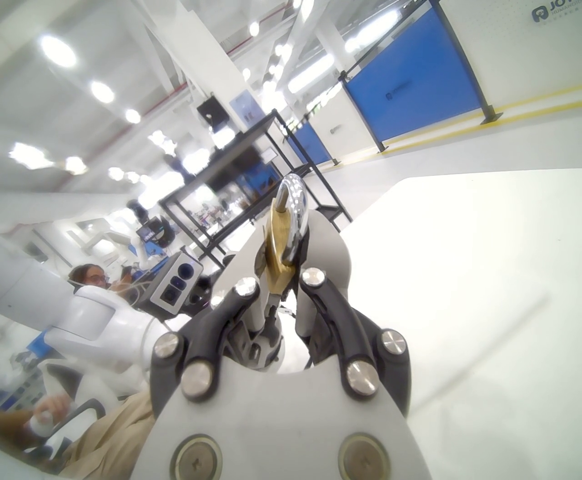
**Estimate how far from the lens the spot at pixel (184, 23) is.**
91.9 in or so.

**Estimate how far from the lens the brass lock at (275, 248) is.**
4.1 in or so.

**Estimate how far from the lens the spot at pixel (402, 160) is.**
94.4 in or so.

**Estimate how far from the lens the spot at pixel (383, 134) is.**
112.6 in or so.

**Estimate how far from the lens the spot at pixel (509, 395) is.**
6.8 in or so.

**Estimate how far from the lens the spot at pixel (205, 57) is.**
97.3 in or so.

